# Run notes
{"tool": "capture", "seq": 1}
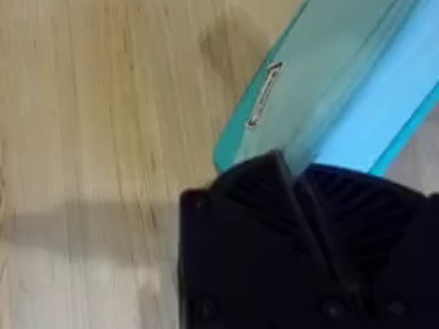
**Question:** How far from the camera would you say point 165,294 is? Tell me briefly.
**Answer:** The camera is 27.4 cm from point 165,294.

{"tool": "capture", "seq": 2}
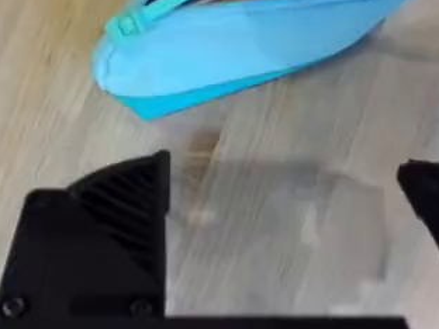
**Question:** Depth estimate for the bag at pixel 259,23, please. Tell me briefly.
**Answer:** I'd estimate 30.7 cm.

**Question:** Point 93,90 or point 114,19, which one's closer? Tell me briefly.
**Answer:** The closer one is point 114,19.

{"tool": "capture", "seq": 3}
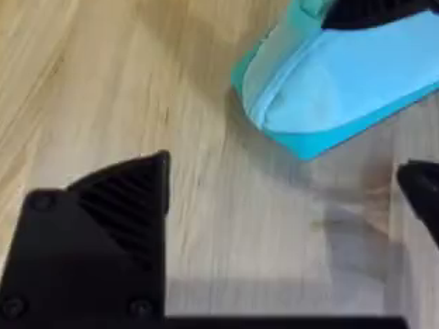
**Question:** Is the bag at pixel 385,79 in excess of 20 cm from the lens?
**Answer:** Yes.

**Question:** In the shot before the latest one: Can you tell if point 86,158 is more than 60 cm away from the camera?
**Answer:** No.

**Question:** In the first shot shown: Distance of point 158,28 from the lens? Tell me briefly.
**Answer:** Roughly 29.8 cm.

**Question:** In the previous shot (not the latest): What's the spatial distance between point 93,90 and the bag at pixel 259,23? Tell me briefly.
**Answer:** Roughly 14.6 cm in a straight line.

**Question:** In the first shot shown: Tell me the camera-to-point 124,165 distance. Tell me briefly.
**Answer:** 28.4 cm or so.

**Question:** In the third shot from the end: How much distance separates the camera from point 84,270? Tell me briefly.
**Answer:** It's roughly 27.5 cm from the lens.

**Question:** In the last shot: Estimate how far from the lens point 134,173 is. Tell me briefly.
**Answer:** Point 134,173 sits about 16.6 cm away.

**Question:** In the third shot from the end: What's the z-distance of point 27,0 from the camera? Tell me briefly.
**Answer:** Close to 29.8 cm.

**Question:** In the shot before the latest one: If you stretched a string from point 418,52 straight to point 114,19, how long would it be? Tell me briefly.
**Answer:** roughly 22.9 cm

